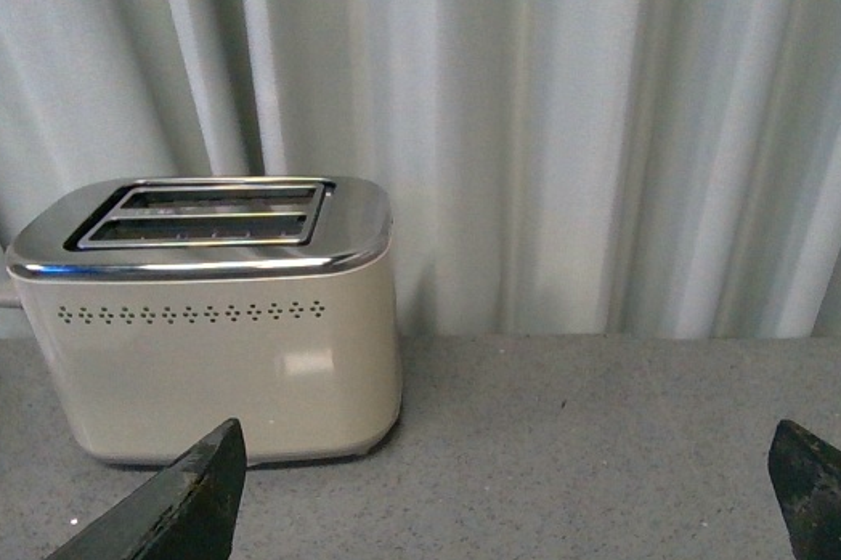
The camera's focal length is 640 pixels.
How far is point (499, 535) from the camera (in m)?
0.430
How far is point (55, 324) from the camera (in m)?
0.406
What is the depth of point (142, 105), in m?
0.540
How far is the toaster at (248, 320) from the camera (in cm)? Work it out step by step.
True span: about 23.8 cm
Endpoints: (29, 320), (395, 320)
Apparent span = 395 - 29 = 366 px
Depth = focal length * true span / apparent span = 640 * 23.8 / 366 = 41.6 cm
